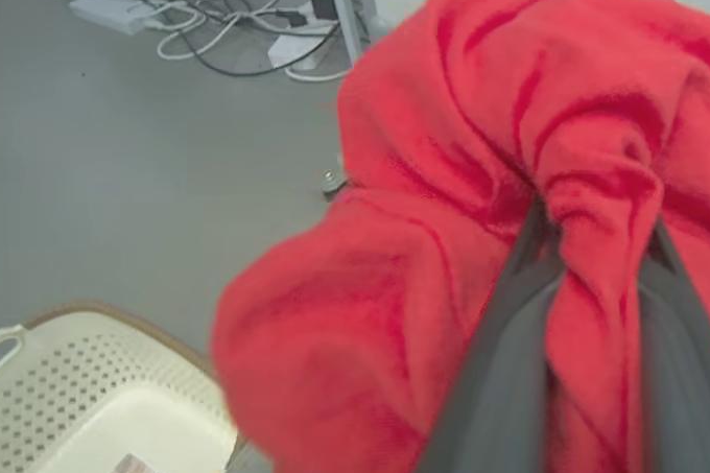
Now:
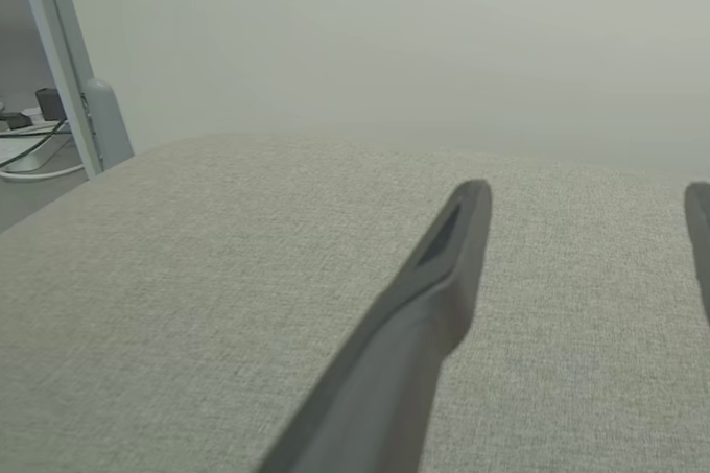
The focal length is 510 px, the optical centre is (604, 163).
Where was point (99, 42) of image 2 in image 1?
out of view
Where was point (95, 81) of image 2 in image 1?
[379, 21]
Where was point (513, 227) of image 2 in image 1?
out of view
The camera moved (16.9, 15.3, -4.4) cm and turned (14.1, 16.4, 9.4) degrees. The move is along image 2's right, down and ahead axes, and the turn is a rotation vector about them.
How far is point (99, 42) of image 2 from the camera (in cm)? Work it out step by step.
Match in image 1: out of view, so can't triangulate
Estimated depth ≈ 67.2 cm
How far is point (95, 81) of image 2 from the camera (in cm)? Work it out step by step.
Match in image 1: (379, 21)
Lens distortion: too large to triangulate
Estimated depth ≈ 69.1 cm
